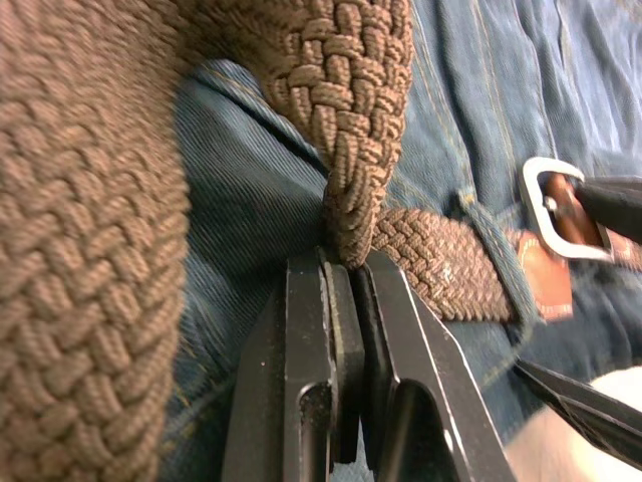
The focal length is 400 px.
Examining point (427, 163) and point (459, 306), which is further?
point (427, 163)

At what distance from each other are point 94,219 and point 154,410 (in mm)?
31

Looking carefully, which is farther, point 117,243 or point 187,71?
point 187,71

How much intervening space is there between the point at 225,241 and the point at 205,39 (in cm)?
4.5

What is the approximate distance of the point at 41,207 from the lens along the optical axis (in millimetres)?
55

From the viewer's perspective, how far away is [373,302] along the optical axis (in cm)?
6.9

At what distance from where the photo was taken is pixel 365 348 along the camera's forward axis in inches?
2.52

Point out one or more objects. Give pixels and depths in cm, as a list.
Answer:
- braided belt (351, 119): 6.7 cm

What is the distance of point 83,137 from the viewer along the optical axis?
0.062 metres

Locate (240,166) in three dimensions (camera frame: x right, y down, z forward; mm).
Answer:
(-20, -18, 96)

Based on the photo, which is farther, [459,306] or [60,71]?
[459,306]

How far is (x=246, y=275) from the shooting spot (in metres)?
0.093

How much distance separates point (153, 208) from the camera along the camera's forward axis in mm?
68

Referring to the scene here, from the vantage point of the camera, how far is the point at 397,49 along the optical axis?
0.230 feet

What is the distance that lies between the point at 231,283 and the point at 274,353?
3.4 cm

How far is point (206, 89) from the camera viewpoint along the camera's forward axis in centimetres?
9.9

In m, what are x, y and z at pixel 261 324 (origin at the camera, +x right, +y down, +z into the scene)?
(-0.010, 0.014, 0.065)

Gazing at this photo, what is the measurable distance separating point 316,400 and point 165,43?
7.8 cm
